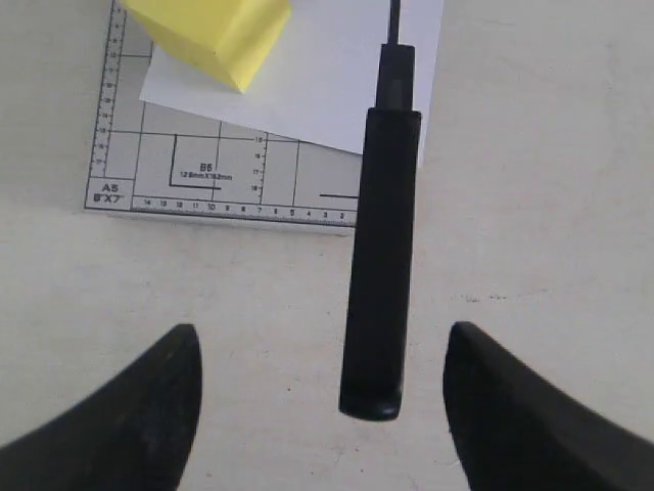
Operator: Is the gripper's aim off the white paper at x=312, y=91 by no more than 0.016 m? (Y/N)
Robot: N
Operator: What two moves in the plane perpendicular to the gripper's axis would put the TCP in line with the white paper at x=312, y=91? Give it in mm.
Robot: The sideways and vertical offset from the gripper's axis to the white paper at x=312, y=91 is 5 mm to the left and 39 mm up.
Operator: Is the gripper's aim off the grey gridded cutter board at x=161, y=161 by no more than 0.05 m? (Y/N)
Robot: N
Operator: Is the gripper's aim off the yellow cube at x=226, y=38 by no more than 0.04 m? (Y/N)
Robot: N
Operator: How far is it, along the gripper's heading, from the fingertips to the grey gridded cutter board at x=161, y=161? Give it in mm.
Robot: Projected onto the approach axis, the distance from the fingertips to the grey gridded cutter board at x=161, y=161 comes to 211 mm.
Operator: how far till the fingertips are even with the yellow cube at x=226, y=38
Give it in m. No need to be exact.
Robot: In the pointing direction, the distance still to close between the jaws and the yellow cube at x=226, y=38 is 0.18 m.
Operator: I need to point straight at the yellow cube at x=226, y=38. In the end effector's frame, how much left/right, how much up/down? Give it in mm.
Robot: The sideways and vertical offset from the gripper's axis to the yellow cube at x=226, y=38 is 48 mm to the left and 70 mm up.
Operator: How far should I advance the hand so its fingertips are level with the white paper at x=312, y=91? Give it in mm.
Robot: The white paper at x=312, y=91 lies ahead of the gripper tips, along the gripper axis, by 220 mm.
